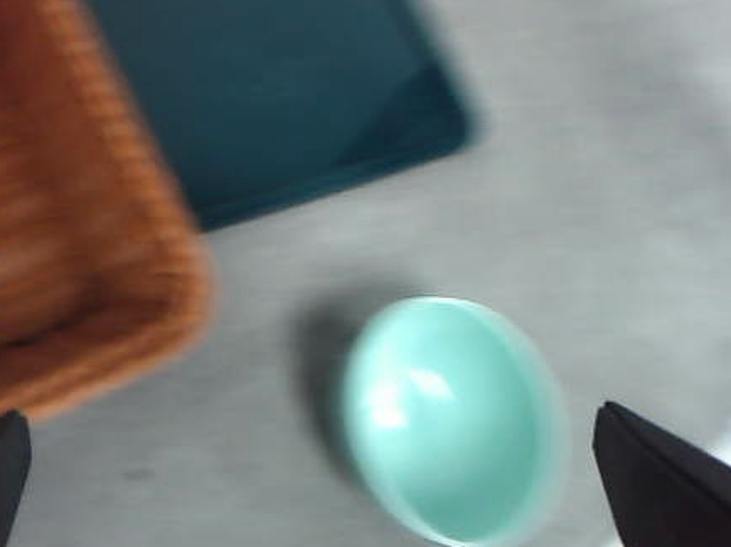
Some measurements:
Depth estimate for the surface at 625,377, please.
About 53.7 cm
Farther one, the surface at 645,192 or the surface at 435,372?
The surface at 645,192
What's the range from the camera to the surface at 42,175?
About 35.3 cm
Check if the surface at 405,24 is closer to camera than the surface at 103,534.
No
distance from camera to the surface at 627,337?
About 55.1 cm
